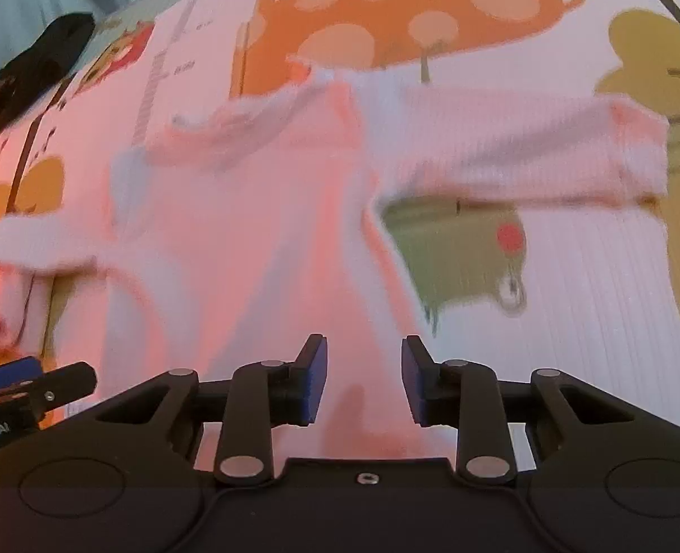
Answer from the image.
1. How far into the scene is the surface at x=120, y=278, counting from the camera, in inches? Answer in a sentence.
The camera sees the surface at x=120, y=278 at a depth of 13 in.
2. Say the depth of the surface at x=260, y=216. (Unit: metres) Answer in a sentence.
Along the camera's viewing axis, the surface at x=260, y=216 is 0.31 m out.
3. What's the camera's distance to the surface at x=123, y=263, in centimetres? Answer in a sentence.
From the viewpoint of this photo, the surface at x=123, y=263 is 35 cm away.
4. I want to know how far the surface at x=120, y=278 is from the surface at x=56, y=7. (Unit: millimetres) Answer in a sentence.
The distance separating the surface at x=120, y=278 and the surface at x=56, y=7 is roughly 1373 mm.
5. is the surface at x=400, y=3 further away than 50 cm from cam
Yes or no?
no
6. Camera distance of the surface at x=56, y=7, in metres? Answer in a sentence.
The range from the camera to the surface at x=56, y=7 is 0.98 m.
